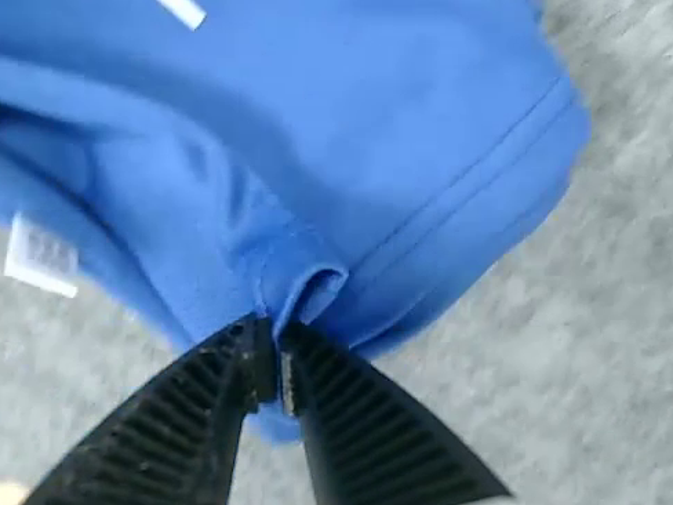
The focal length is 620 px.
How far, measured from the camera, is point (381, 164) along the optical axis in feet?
0.515

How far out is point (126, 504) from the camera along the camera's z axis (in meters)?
0.084

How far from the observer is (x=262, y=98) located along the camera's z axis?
0.509 ft

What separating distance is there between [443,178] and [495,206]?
14 mm

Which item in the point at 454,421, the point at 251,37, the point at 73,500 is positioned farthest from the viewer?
the point at 454,421

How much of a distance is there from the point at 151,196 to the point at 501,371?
0.413ft

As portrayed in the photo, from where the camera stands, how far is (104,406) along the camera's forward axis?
22.4 cm

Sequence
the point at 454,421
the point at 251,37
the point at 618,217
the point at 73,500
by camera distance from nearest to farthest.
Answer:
the point at 73,500
the point at 251,37
the point at 618,217
the point at 454,421

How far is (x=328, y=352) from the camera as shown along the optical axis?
122mm

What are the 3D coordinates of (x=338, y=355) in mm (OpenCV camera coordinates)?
(0, 20, 120)

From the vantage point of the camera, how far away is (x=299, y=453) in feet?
0.757

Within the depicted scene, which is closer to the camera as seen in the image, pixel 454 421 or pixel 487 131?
pixel 487 131

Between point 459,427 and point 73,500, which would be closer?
point 73,500

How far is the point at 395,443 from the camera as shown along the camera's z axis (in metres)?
0.096

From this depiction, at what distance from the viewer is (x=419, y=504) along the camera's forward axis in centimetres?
8.5

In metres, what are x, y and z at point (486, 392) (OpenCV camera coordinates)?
(0.051, 0.047, 0.215)

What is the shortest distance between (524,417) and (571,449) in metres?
0.023

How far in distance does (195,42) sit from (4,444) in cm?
17.4

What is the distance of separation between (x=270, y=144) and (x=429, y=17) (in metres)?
0.048

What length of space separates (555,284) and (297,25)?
0.359ft

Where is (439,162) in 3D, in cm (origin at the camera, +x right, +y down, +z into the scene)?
(2.5, -2.2, 15.4)

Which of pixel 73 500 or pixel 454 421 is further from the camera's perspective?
pixel 454 421

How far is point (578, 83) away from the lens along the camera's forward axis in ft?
0.543
